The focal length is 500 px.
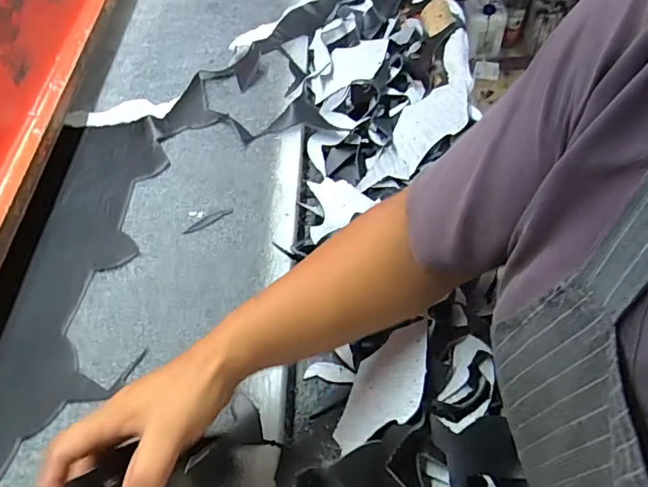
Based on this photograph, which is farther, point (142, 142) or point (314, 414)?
point (142, 142)

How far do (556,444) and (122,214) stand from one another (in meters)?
0.513

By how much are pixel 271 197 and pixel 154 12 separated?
47.1 cm

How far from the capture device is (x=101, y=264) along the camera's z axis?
55.8 cm

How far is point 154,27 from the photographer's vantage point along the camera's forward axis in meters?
0.814

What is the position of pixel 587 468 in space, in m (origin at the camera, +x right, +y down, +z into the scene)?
(0.134, 0.115, 0.254)

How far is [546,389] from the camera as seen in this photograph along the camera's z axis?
272mm

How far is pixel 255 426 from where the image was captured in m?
0.445

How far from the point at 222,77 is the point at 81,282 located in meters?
0.355

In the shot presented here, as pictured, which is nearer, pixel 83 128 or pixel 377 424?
pixel 377 424

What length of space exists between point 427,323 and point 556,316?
0.653ft

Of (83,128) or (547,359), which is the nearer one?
(547,359)

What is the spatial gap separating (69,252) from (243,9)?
49.7cm

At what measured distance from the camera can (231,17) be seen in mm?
814

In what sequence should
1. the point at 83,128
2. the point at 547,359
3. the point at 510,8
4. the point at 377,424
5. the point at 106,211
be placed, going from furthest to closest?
the point at 510,8 → the point at 83,128 → the point at 106,211 → the point at 377,424 → the point at 547,359

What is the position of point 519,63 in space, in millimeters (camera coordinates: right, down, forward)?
(824, -756, 2099)

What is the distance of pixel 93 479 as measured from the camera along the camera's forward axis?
1.181ft

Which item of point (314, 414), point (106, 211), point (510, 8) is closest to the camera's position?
point (314, 414)

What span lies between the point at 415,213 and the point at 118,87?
55.5cm

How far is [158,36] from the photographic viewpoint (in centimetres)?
79.8

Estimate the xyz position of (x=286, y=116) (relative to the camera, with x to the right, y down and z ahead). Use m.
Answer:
(-0.051, -0.169, 0.666)

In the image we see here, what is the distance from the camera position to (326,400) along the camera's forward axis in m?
0.489

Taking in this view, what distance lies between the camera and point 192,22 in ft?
2.683
